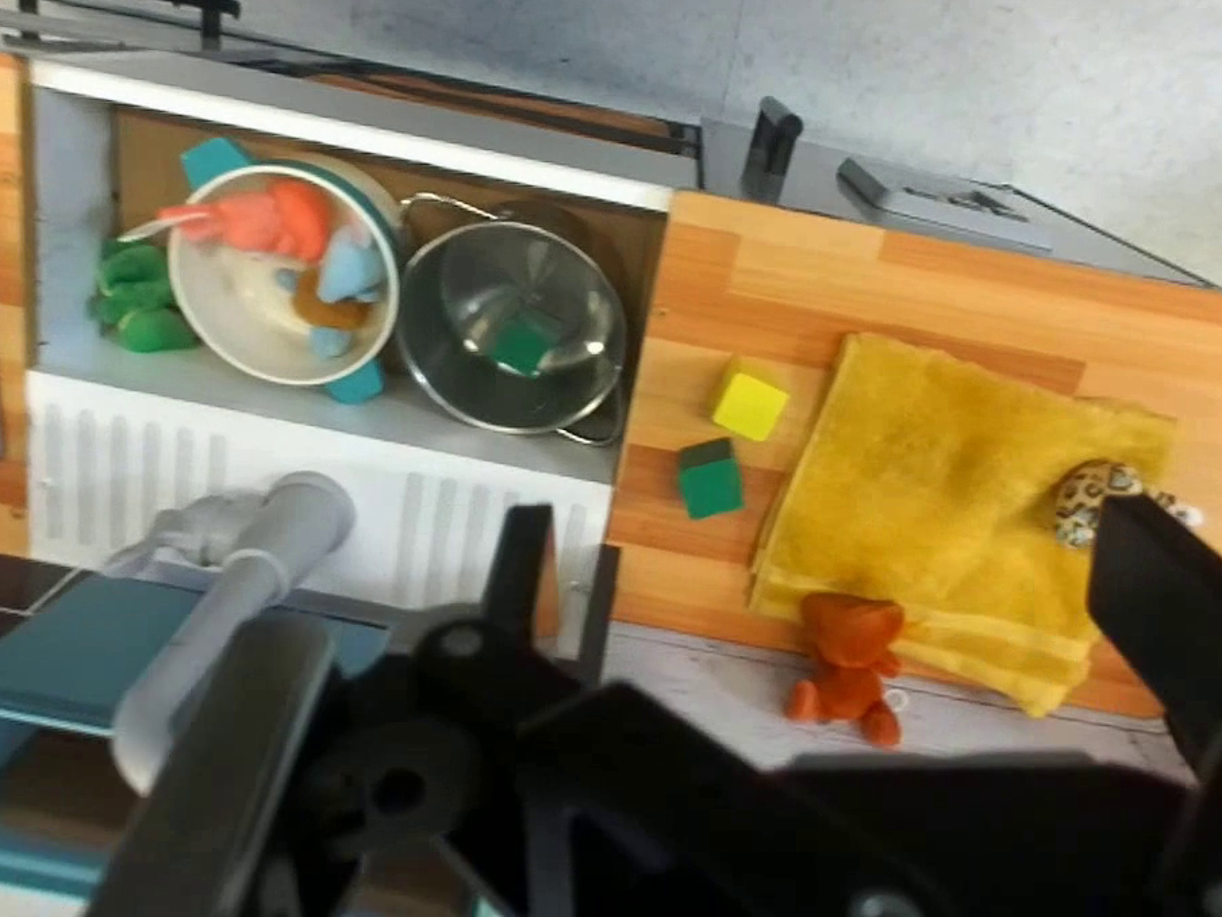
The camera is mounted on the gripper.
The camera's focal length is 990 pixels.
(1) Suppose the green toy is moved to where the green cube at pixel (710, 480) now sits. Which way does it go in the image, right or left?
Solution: right
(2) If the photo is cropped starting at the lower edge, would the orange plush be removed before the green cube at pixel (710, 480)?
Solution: yes
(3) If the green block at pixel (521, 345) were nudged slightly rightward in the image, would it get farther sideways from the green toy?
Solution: yes
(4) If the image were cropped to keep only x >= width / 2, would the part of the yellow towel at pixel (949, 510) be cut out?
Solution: no
